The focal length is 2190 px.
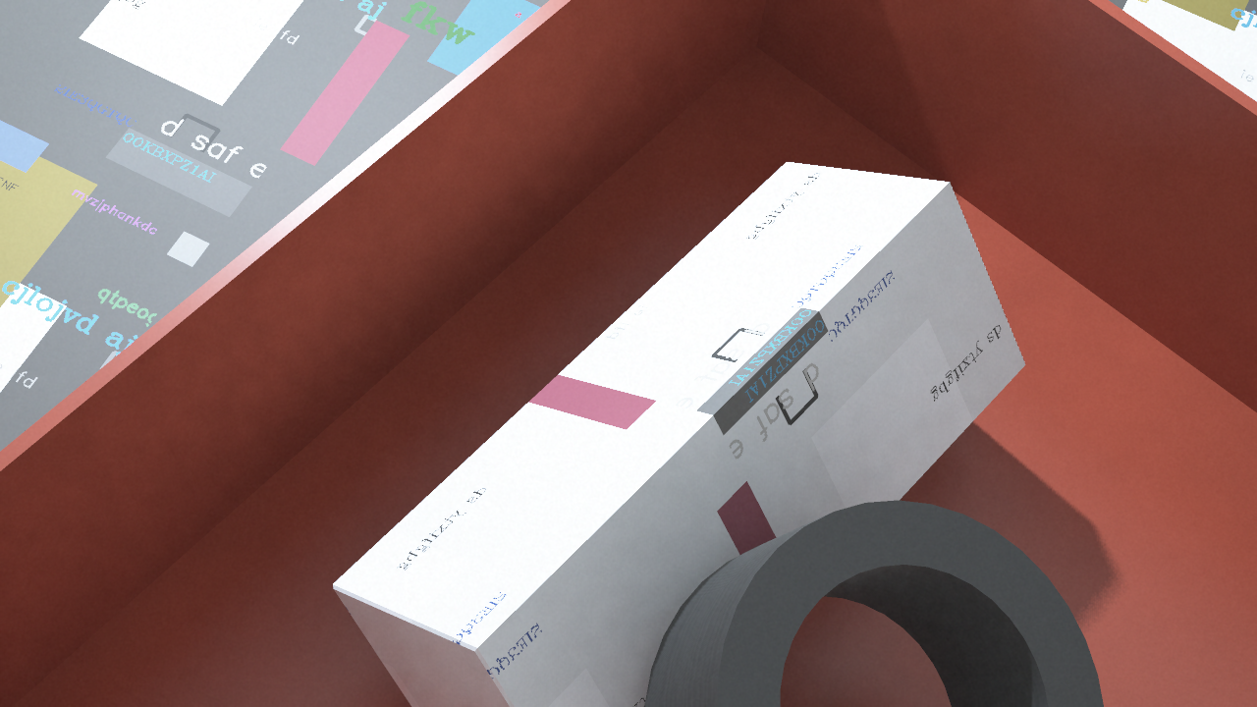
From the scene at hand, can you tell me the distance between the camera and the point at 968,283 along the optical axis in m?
0.636

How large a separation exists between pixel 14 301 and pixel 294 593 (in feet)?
0.452

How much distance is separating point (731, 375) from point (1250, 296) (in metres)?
0.182

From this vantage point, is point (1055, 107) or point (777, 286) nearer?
point (777, 286)

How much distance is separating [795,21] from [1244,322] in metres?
0.180

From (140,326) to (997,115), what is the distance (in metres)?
0.280

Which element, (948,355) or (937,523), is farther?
(948,355)

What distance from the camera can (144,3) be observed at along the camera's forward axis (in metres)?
0.758

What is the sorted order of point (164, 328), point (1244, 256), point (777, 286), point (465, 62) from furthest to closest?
point (465, 62) → point (1244, 256) → point (777, 286) → point (164, 328)

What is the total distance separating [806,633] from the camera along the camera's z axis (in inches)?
25.75

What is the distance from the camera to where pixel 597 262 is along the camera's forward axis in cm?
71.5

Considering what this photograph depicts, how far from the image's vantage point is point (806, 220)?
64.1 centimetres

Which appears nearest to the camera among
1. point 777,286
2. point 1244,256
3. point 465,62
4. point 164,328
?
point 164,328

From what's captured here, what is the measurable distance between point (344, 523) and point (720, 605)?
0.513 ft

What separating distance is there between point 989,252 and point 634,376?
171 mm

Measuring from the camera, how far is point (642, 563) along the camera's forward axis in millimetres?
572

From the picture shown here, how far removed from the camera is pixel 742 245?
645 mm

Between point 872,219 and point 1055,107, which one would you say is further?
point 1055,107

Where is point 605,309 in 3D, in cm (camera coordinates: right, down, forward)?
(-0.7, -1.4, 70.6)

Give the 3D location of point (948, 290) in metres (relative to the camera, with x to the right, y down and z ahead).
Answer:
(0.092, -0.018, 0.631)

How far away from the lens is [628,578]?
1.869ft

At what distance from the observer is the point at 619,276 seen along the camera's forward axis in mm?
713

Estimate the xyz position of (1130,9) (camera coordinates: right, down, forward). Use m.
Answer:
(0.182, -0.125, 0.791)
